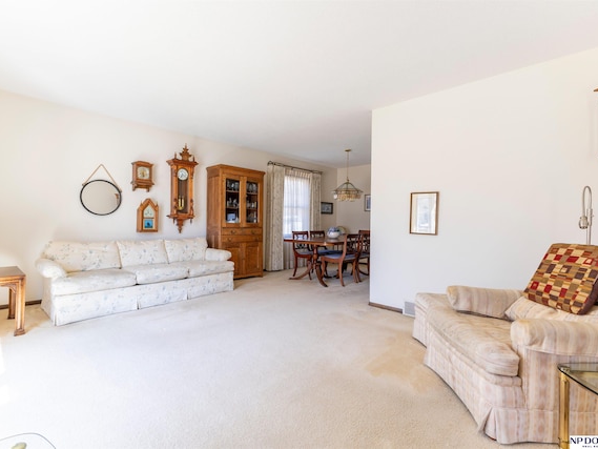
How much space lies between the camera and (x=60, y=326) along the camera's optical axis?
282cm

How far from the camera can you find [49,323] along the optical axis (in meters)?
2.89

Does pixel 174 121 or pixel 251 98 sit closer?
pixel 251 98

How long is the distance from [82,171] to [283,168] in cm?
378

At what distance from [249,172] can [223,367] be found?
12.9ft

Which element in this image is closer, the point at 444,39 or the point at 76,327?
the point at 444,39

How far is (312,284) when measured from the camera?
16.7 ft

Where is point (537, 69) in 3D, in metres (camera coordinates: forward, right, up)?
(2.81, 2.20, 1.44)

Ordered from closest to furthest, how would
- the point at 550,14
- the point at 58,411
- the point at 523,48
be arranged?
the point at 58,411 < the point at 550,14 < the point at 523,48

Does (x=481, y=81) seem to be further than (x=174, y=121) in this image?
No

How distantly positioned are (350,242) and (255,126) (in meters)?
2.50

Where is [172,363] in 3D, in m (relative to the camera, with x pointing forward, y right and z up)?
(2.17, -0.98, -1.07)

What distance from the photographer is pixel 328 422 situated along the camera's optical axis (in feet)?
5.23

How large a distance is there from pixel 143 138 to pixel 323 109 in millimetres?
2843

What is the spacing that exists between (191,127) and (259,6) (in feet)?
9.89

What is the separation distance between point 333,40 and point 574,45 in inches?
78.8

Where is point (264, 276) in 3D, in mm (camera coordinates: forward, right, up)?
(5782, -717, -1036)

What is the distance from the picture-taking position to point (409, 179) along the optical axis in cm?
363

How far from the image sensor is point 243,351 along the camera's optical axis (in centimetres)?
241

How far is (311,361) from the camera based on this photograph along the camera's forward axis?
2290 millimetres

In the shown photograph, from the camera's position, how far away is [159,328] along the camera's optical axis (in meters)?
2.87

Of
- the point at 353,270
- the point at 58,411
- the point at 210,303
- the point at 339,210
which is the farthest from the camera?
the point at 339,210

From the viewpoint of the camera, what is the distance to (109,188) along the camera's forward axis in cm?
409
